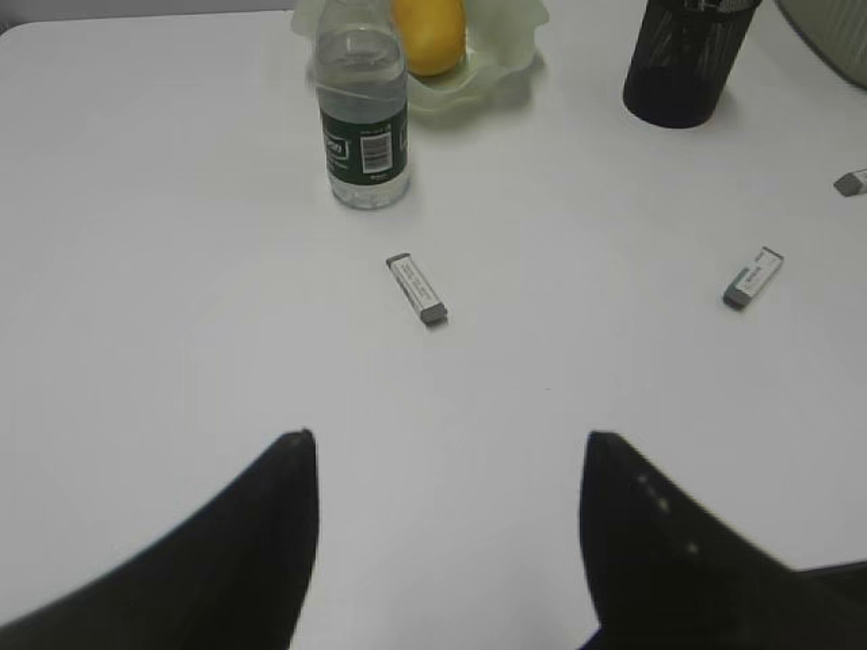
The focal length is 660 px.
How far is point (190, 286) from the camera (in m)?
0.437
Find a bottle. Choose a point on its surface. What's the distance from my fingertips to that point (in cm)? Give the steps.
Where the fingertips would meet: pixel (446, 476), depth ~ 12.0 cm
Bottle: pixel (359, 61), depth ~ 40.4 cm
Ahead = object depth - fingertip depth = 40.4 - 12.0 = 28.4 cm
Right of the fingertips ~ -4.7 cm
Down from the fingertips ~ -17.6 cm
Straight-line distance = sqrt(ahead**2 + right**2 + down**2) = sqrt(28.4**2 + (-4.7)**2 + (-17.6)**2) = 33.7 cm
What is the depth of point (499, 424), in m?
0.379
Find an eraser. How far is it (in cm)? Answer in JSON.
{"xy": [756, 274], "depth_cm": 44.2}
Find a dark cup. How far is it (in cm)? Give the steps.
Position in the image: (691, 39)
Opposite edges: (637, 43), (730, 68)
Span in the image = sqrt((730 - 637)**2 + (68 - 43)**2) = 96 px
Real span ~ 7.2 cm
Depth = focal length * real span / span in the image = 660 * 7.2 / 96 = 49.5 cm
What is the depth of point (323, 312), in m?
0.426
